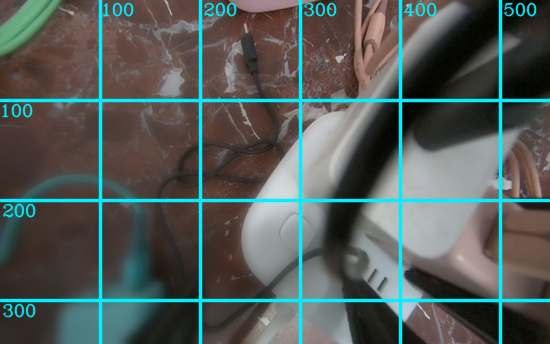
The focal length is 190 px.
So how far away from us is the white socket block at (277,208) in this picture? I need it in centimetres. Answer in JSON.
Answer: {"answer_cm": 9.7}
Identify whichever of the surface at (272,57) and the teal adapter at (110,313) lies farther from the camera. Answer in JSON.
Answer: {"answer": "surface at (272,57)"}
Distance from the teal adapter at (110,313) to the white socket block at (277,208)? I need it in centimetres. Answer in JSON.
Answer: {"answer_cm": 9.6}
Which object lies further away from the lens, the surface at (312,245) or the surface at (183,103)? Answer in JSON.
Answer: {"answer": "surface at (183,103)"}
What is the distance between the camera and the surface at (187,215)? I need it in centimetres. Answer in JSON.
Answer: {"answer_cm": 12.4}
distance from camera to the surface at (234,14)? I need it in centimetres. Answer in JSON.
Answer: {"answer_cm": 13.6}
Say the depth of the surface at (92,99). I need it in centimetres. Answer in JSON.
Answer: {"answer_cm": 12.5}
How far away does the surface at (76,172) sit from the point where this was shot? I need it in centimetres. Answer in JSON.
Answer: {"answer_cm": 12.1}
